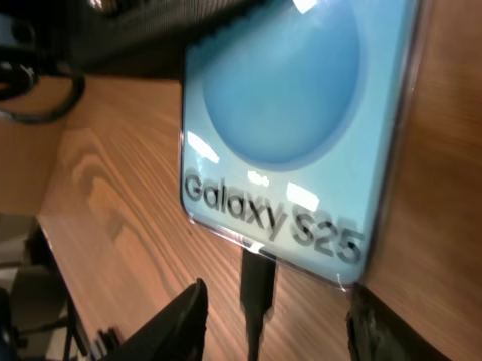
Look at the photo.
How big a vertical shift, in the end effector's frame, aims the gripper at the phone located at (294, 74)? Up 6cm
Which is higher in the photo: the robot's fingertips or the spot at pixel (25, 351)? The robot's fingertips
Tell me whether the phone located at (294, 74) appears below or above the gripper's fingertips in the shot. Above
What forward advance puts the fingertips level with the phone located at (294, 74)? 1cm
